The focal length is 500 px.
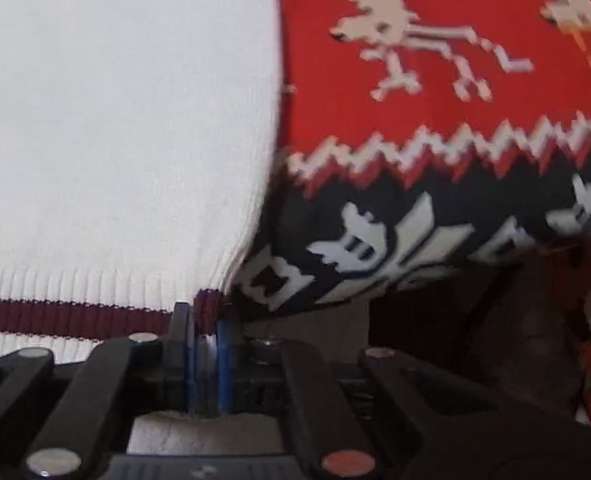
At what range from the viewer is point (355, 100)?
20.0cm

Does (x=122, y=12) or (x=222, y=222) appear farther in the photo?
(x=122, y=12)

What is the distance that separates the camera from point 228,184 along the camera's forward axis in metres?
0.182

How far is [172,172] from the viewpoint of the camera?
0.614ft

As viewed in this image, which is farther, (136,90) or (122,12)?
(122,12)

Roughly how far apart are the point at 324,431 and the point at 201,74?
0.573 ft

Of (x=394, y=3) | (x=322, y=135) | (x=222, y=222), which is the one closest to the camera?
(x=222, y=222)

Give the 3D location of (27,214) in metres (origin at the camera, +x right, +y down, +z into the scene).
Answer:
(-0.111, -0.009, 0.188)

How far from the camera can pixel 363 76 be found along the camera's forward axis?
205 mm

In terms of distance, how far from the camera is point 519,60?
0.201 metres

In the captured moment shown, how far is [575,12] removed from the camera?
0.690ft

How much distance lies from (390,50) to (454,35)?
3.3cm

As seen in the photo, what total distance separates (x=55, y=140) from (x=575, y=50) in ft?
0.809

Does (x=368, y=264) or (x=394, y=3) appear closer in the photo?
(x=368, y=264)

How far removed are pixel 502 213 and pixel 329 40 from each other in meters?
0.108

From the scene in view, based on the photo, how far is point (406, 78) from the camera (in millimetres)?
201

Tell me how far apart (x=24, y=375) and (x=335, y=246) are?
0.126 m

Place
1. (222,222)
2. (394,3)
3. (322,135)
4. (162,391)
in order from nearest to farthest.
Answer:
(162,391) < (222,222) < (322,135) < (394,3)

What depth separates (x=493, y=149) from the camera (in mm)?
184

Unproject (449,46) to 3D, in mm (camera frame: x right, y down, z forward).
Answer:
(72, -84, 207)

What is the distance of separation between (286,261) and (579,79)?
0.155m

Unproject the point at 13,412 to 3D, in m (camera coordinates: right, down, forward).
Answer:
(-0.041, 0.027, 0.064)

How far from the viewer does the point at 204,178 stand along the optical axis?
18.4cm
